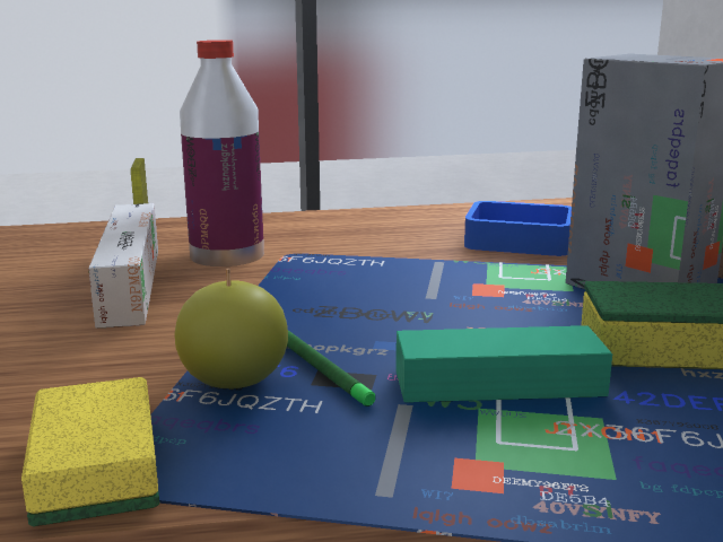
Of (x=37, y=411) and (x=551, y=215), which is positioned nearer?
(x=37, y=411)

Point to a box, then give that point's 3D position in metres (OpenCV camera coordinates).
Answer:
(653, 167), at (0.202, -0.072, 0.581)

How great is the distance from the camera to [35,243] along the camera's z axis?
0.776 m

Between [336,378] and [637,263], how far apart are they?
256mm

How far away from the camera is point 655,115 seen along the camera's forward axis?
0.571 metres

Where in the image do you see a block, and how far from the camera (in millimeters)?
(502, 364), 466 millimeters

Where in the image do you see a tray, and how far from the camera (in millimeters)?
(515, 232), 736 millimeters

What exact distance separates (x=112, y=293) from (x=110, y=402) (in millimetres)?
171

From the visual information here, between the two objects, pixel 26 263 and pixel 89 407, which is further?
pixel 26 263

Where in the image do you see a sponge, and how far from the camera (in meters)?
[89, 452], 0.368 meters

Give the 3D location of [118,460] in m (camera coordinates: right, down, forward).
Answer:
(-0.109, 0.084, 0.362)

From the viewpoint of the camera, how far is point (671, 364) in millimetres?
511

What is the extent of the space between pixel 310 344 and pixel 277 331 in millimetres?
80

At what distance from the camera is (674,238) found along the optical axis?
1.904ft

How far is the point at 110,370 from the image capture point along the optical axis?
1.678 feet

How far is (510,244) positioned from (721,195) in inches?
7.53

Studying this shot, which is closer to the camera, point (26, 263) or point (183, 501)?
point (183, 501)

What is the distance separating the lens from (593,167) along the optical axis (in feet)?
2.023

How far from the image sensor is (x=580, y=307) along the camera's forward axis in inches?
24.03

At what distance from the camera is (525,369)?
0.468m

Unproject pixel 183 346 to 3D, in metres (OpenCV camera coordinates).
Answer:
(-0.101, 0.043, 0.463)
